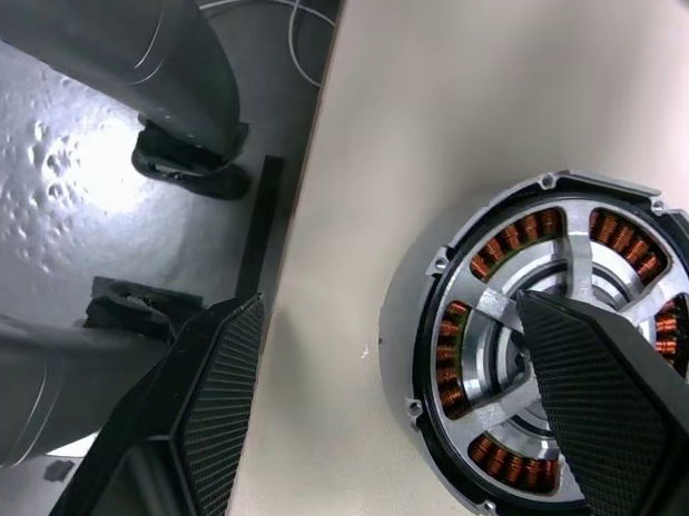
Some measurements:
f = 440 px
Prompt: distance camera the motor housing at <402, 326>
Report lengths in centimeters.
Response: 11.7 centimeters

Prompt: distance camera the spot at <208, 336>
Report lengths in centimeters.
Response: 7.2 centimeters

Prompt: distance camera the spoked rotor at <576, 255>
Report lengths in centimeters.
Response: 10.1 centimeters

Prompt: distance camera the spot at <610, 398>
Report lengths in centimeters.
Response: 6.8 centimeters

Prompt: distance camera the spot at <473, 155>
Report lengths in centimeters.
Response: 13.0 centimeters

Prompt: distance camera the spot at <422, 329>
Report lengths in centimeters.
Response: 10.7 centimeters

